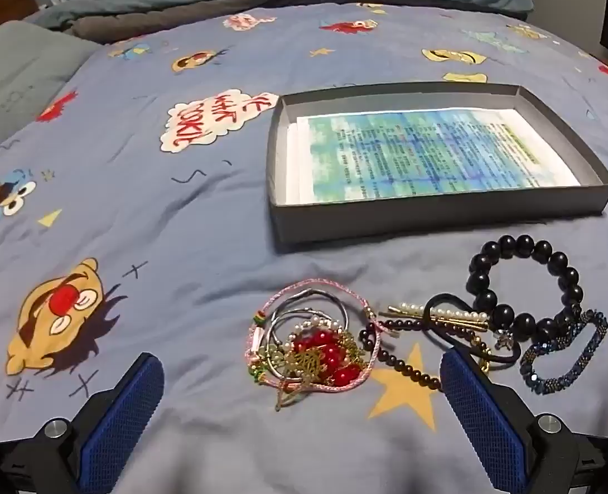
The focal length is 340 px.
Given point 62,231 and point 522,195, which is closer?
point 522,195

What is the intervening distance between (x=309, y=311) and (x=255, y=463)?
9.7 centimetres

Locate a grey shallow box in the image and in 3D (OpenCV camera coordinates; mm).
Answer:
(443,216), at (96, -22, 224)

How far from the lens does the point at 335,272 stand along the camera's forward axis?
0.221 metres

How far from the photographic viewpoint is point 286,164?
12.11 inches

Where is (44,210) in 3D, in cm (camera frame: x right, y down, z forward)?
(-29.0, -4.4, 30.3)

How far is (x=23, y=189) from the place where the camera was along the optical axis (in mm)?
336

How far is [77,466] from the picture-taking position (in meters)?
0.053

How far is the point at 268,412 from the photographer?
164mm

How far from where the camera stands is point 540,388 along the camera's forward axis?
5.86 inches

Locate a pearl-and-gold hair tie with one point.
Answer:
[448, 315]

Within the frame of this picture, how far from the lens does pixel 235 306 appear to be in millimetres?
214

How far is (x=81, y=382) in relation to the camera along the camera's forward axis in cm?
17.1

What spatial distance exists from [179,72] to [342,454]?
2.064ft

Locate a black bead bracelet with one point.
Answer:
(526,286)

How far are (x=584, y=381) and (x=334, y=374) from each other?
0.156 metres

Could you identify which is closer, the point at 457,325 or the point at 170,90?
the point at 457,325

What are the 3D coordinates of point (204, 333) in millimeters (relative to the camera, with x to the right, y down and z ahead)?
(-61, 52, 200)

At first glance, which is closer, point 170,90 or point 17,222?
point 17,222

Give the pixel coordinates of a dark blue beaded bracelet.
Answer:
[565,358]

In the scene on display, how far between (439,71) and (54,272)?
1.824 ft
